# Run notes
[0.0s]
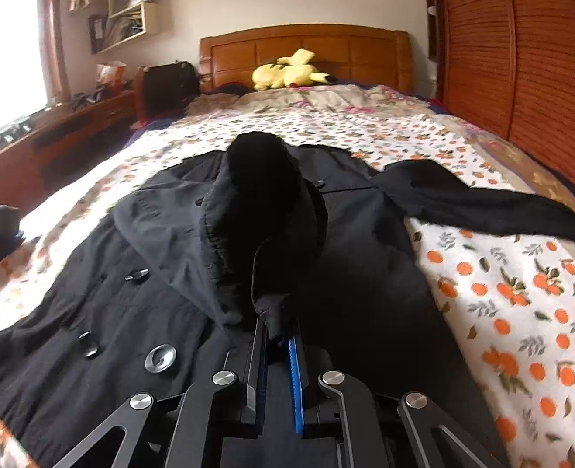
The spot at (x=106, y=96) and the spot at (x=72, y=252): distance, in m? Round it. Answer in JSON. {"result_m": 1.84}
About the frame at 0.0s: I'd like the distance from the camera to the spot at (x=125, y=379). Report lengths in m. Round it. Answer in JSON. {"result_m": 0.15}
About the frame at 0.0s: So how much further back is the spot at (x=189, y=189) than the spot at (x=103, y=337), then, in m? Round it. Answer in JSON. {"result_m": 0.23}
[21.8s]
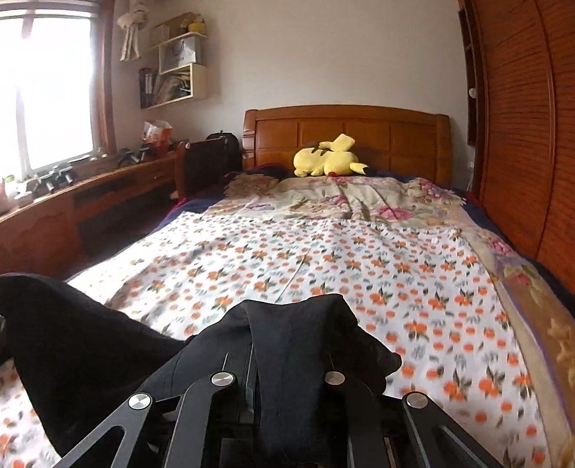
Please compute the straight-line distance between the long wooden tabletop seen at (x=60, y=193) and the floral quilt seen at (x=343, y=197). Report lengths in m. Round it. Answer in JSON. {"result_m": 1.50}
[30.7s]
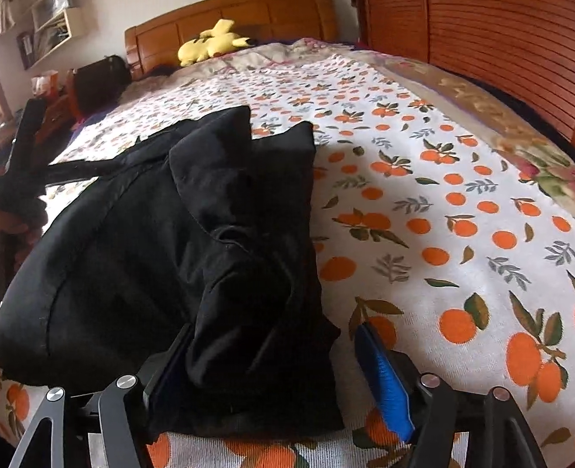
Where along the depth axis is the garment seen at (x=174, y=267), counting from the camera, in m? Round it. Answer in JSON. {"result_m": 0.13}
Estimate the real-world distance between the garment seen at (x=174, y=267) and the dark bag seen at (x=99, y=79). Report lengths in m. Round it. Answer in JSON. {"result_m": 1.73}
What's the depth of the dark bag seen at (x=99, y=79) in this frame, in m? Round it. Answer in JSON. {"result_m": 1.11}
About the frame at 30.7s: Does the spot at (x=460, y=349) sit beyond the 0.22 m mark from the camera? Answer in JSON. {"result": false}
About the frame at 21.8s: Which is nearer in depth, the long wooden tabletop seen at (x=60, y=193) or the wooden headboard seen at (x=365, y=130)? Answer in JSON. {"result": "long wooden tabletop"}
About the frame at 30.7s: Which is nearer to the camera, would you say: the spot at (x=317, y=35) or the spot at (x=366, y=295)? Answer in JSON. {"result": "spot at (x=366, y=295)"}
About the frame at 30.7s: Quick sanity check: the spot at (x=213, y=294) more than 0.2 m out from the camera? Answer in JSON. {"result": false}
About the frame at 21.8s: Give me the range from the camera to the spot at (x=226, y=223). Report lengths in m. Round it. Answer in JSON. {"result_m": 1.11}
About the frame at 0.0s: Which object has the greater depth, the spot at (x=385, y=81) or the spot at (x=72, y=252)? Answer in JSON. {"result": "spot at (x=385, y=81)"}
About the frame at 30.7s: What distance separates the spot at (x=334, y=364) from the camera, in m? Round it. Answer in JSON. {"result_m": 0.11}
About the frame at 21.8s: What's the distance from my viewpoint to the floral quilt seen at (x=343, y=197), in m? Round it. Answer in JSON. {"result_m": 1.37}
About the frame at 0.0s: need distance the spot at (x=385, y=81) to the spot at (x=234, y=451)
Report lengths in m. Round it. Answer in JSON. {"result_m": 1.98}
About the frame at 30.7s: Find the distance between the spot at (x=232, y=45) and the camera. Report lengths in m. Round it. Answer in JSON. {"result_m": 1.34}
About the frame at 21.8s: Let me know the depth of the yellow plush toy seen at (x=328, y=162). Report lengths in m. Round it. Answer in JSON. {"result_m": 1.62}
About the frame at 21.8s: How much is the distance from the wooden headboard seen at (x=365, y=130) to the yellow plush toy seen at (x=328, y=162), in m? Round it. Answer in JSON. {"result_m": 0.39}
